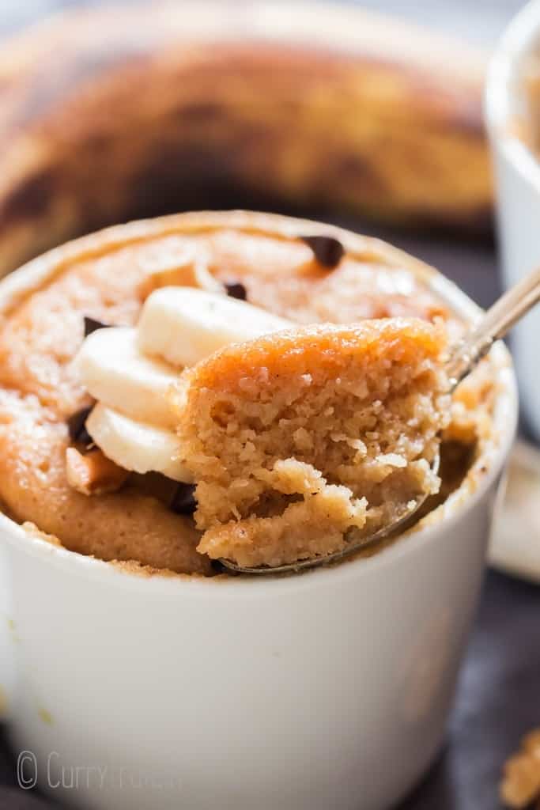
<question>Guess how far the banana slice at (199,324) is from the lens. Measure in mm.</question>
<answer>280 mm</answer>
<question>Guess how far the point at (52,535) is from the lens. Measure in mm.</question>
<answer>274 mm</answer>
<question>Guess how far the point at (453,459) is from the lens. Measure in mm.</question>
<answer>291 mm</answer>
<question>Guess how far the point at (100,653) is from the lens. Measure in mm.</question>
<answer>276 mm</answer>
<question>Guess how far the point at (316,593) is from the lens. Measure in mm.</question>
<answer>265 mm</answer>
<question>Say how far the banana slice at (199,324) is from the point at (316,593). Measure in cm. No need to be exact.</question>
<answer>5 cm</answer>
